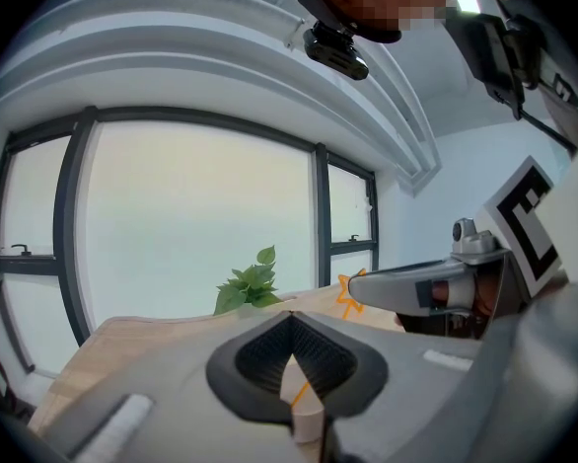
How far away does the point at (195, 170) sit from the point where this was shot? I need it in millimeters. 732 millimetres
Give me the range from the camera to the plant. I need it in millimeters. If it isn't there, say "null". 350 millimetres
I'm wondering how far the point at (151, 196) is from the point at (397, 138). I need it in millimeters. 2091 millimetres
